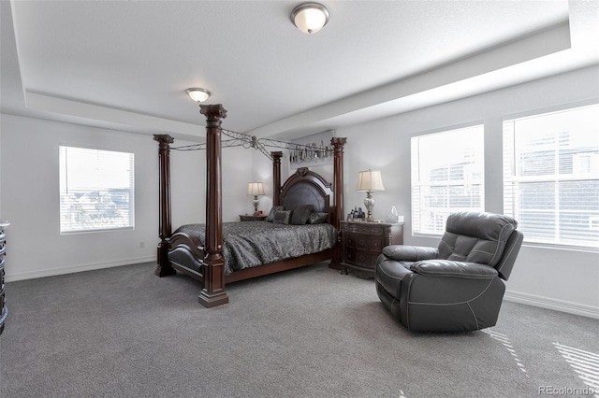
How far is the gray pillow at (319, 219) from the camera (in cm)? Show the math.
Edges: (309, 218), (328, 217)
Actual size ≈ 34.4 cm
Size in pixels = √((328 − 309)² + (218 − 217)²) = 19 px
Focal length ≈ 290 px
Depth = focal length × actual size ÷ size in pixels = 290 × 34.4 ÷ 19 = 525.1 cm
